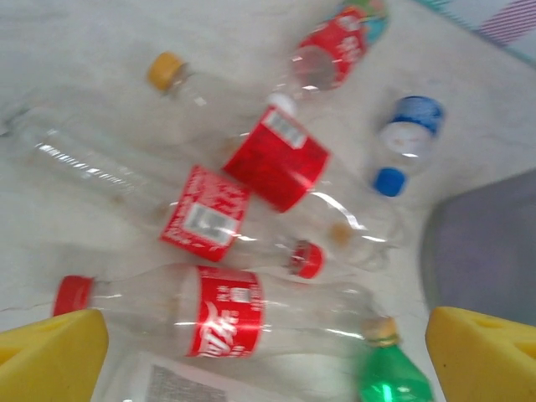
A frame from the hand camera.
<question>If this photo were placed immediately to the left of another photo, would the green bottle at (x=389, y=381) be closer to the join than to this photo's outer edge?
1. yes
2. no</question>
<answer>1</answer>
<question>After the green bottle at (x=389, y=381) and the red-labelled bottle at (x=227, y=322) trade places, the green bottle at (x=389, y=381) ends up on which side of where it started in the image, left or right?
1. right
2. left</question>
<answer>2</answer>
